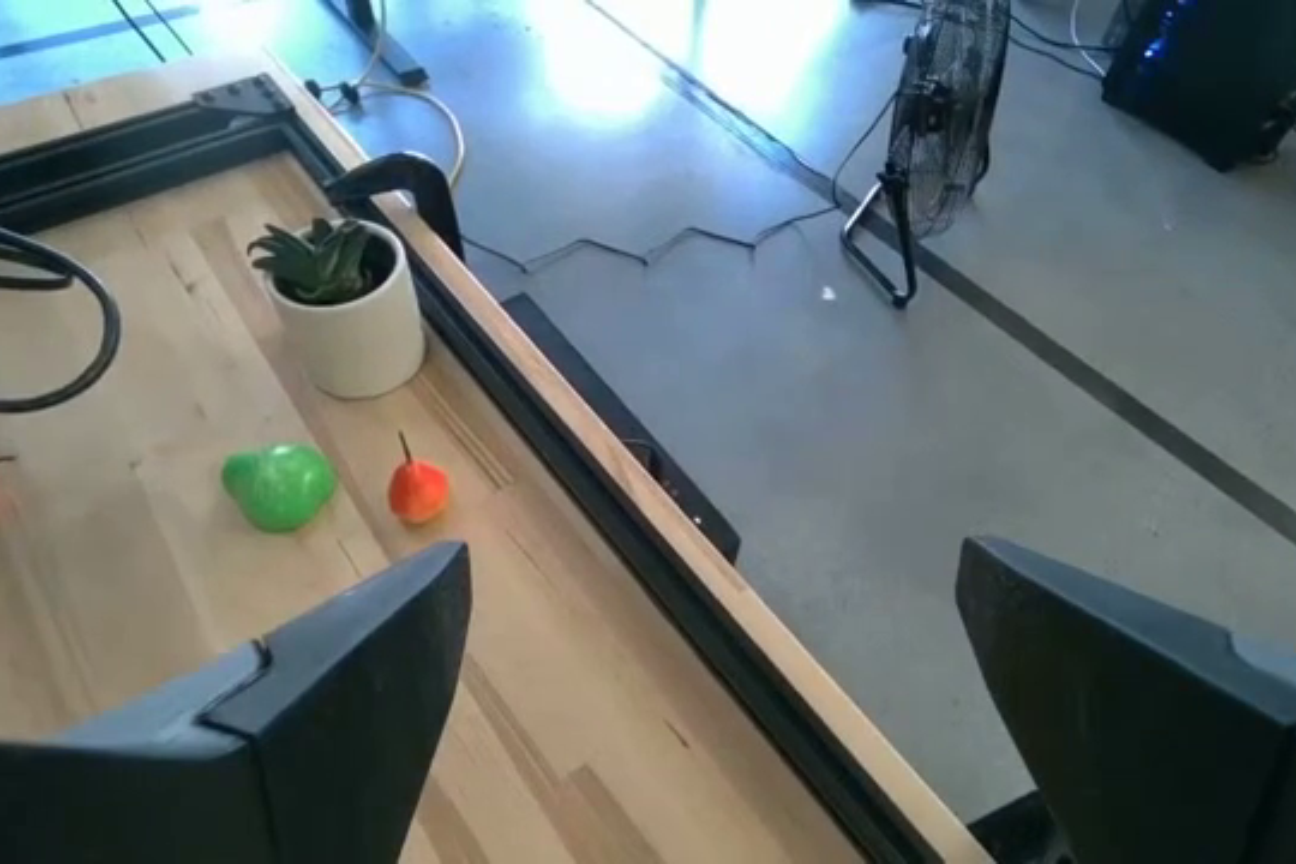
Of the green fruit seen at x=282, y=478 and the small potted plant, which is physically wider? small potted plant
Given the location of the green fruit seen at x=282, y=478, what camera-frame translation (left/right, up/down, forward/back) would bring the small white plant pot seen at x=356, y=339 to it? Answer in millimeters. left 30, then down 75, then back 23
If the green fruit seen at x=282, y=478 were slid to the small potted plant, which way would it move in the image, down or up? up
